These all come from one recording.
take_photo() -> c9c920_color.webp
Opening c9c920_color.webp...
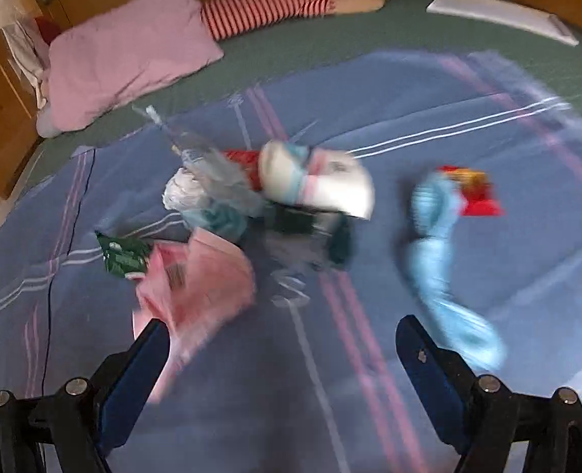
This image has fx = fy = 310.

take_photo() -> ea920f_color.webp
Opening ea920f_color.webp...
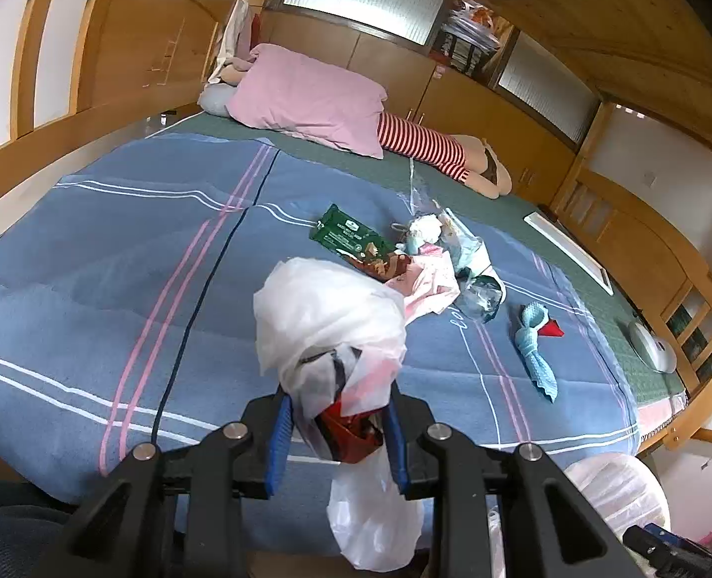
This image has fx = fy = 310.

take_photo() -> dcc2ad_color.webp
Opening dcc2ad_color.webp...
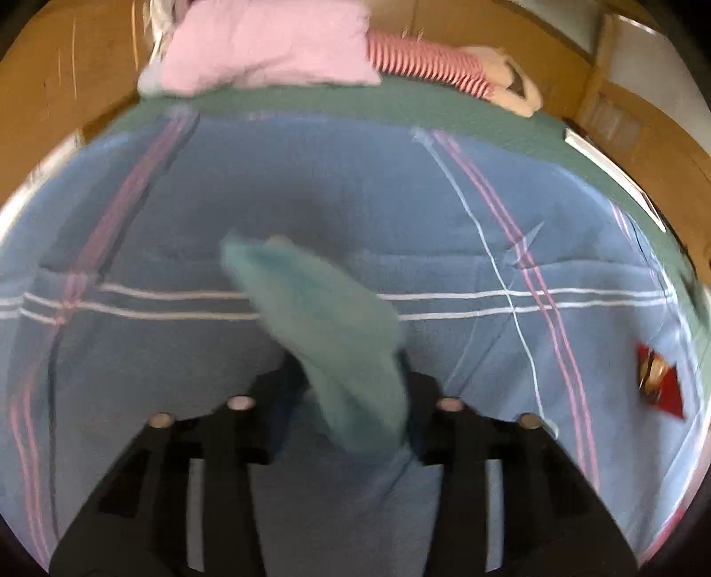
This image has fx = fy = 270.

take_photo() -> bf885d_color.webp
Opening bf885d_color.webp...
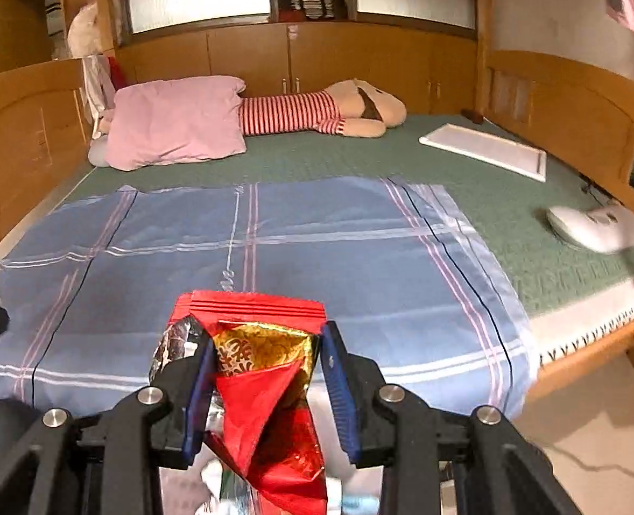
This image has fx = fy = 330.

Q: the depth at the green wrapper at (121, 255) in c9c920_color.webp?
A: 27.7 centimeters
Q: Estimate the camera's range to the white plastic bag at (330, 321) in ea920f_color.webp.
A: 9.3 centimeters
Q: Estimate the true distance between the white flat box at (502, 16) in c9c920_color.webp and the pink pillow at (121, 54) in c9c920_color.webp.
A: 113.4 centimeters
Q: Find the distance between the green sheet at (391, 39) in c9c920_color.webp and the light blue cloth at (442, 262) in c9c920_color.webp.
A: 57.8 centimeters
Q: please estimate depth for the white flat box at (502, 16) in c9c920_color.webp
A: 62.7 centimeters
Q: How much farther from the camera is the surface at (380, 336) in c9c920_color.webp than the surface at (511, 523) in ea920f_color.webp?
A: 15.6 centimeters
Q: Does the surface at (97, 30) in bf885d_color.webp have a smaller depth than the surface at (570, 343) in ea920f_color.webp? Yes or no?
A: No
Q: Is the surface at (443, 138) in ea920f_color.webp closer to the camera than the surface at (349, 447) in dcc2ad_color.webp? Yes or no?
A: No
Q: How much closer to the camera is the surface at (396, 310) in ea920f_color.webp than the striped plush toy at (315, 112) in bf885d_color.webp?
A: 109.0 centimeters
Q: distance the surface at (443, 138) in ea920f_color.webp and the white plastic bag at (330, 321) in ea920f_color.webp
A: 121.8 centimeters
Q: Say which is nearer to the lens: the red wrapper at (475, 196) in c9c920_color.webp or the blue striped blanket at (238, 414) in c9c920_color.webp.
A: The blue striped blanket
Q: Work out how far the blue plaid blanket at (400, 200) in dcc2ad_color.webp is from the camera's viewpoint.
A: 20.3 centimeters
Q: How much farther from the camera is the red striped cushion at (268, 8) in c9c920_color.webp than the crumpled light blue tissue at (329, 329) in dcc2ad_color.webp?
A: 65.6 centimeters
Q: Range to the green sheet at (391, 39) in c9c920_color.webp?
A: 55.7 centimeters
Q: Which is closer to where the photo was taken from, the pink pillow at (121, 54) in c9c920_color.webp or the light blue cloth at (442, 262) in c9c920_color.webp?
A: The light blue cloth
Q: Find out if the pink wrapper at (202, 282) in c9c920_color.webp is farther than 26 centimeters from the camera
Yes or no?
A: No
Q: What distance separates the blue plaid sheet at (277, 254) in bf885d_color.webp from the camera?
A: 58.3 centimeters
